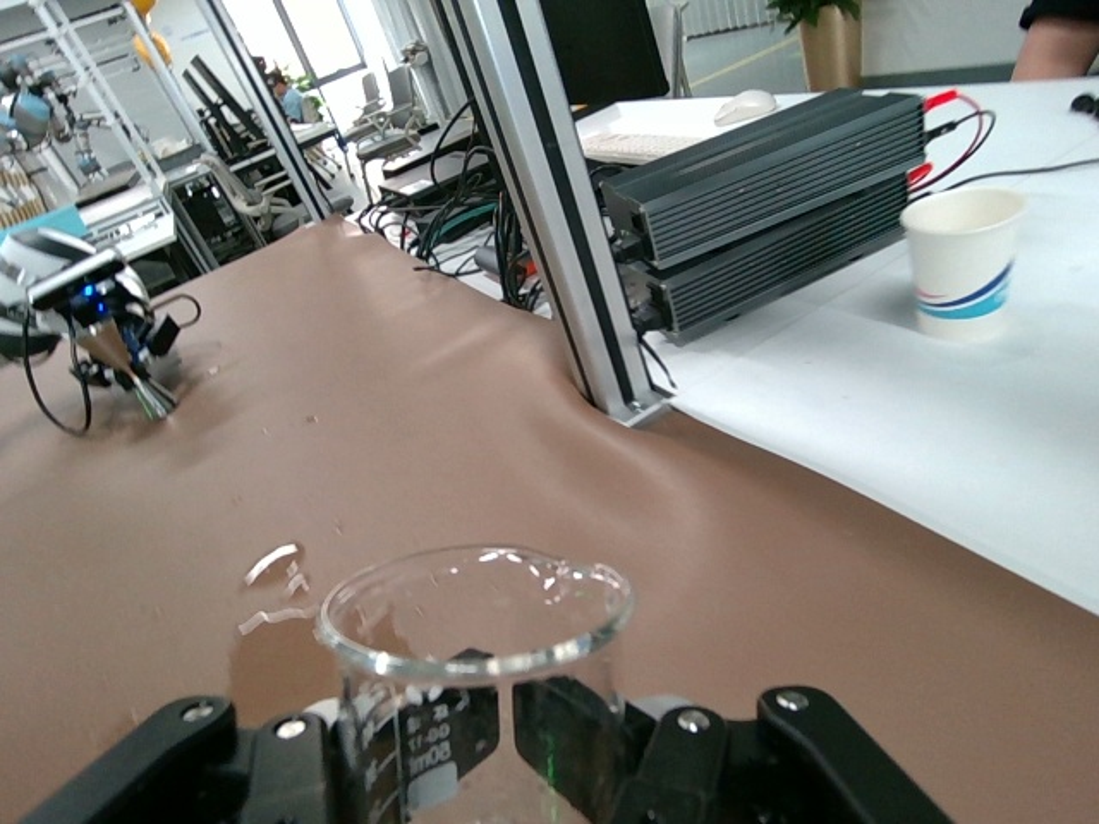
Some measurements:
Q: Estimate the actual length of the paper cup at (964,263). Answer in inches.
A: 4 inches
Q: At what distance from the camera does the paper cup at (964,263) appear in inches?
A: 16 inches
